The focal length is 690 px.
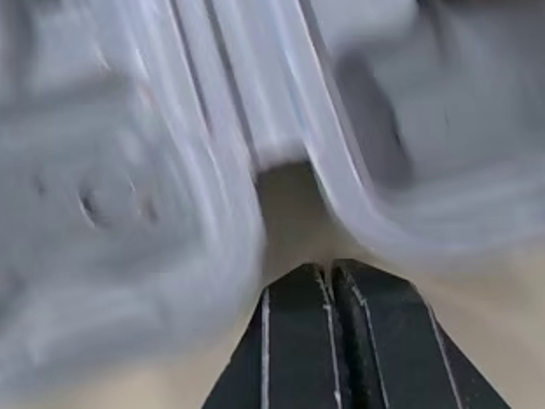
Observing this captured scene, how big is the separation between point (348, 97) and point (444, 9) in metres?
0.021

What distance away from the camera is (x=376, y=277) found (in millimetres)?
84

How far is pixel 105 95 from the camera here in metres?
0.100

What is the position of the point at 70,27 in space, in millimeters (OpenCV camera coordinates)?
(-29, -26, 100)

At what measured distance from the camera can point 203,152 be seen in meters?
0.088

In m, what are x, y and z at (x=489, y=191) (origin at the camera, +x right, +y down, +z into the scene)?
(0.029, -0.002, 0.092)

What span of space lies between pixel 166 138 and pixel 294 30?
2.2cm

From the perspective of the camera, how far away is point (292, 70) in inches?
3.44

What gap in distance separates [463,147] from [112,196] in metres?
0.051

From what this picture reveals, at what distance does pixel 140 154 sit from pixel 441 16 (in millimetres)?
49

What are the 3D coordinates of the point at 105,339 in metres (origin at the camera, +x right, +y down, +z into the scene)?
(-0.020, 0.016, 0.080)

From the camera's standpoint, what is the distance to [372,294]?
3.11 inches

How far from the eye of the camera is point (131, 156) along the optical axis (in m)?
0.097

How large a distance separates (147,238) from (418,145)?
4.2 cm

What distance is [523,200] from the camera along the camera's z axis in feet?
0.289

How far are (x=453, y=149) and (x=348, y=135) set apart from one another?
0.80 inches

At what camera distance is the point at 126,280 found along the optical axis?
8.7 centimetres

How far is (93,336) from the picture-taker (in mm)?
80
